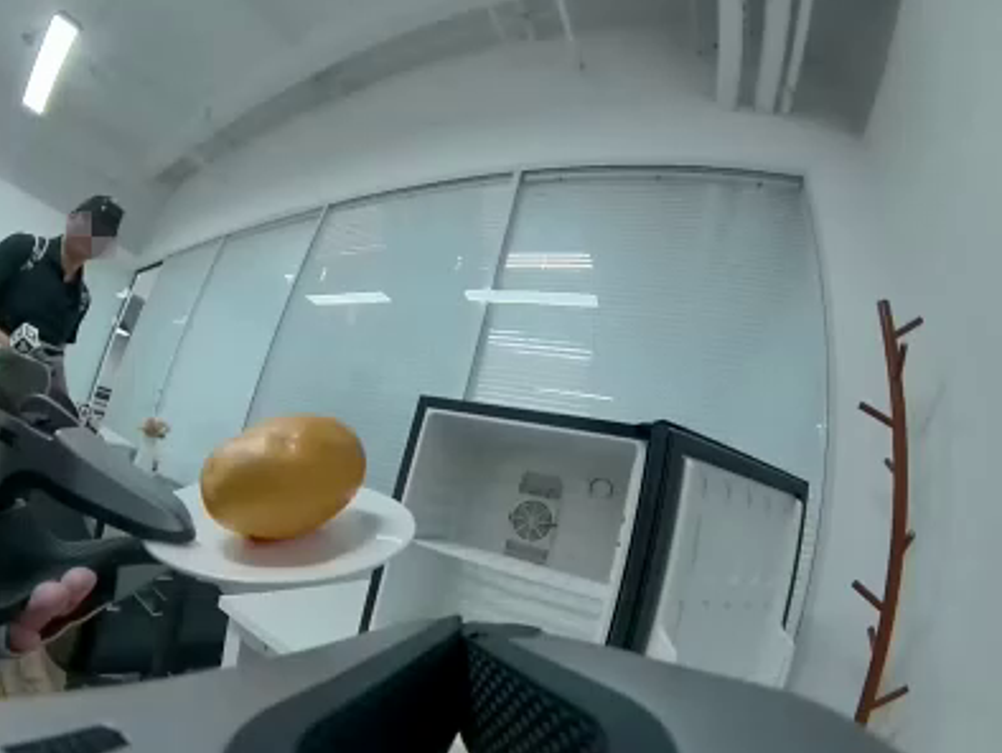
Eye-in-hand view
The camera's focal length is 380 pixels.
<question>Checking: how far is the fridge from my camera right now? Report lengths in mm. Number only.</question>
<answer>454</answer>
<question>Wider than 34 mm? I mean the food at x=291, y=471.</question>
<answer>yes</answer>
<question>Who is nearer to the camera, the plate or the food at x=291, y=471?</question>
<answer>food</answer>
